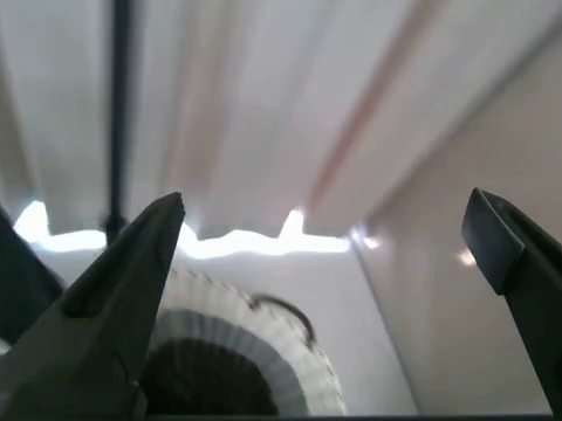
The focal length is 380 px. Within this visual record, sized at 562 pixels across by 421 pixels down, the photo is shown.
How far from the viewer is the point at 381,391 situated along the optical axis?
1.20m

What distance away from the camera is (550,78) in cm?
86.3

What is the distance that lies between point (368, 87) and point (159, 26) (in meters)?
0.45

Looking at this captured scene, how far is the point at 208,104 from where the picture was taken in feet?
2.68

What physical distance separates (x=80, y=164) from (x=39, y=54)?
28.8 cm

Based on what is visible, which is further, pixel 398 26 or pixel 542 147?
pixel 542 147

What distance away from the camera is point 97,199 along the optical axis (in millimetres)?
1004

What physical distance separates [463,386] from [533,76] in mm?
879

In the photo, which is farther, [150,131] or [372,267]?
[372,267]

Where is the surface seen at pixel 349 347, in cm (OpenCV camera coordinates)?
(22.4, 45.0, 122.9)

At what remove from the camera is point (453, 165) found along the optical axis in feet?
3.64

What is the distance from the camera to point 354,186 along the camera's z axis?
116.1cm

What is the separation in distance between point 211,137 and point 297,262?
58.9 centimetres

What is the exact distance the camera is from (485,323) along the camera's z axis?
1.05 metres

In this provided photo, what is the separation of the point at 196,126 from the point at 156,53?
196 mm

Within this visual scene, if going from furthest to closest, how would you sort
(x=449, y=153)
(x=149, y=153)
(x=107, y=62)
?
(x=449, y=153)
(x=149, y=153)
(x=107, y=62)

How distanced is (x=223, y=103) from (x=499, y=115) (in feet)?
2.38

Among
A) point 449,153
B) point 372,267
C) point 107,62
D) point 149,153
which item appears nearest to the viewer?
point 107,62

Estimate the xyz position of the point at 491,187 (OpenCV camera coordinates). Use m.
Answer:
(0.572, -0.063, 1.005)

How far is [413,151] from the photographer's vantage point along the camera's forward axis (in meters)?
1.09

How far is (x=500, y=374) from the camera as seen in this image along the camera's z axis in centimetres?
101.1

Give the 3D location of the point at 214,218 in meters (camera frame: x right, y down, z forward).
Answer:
(-0.199, 0.022, 1.150)

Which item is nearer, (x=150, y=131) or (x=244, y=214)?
(x=150, y=131)
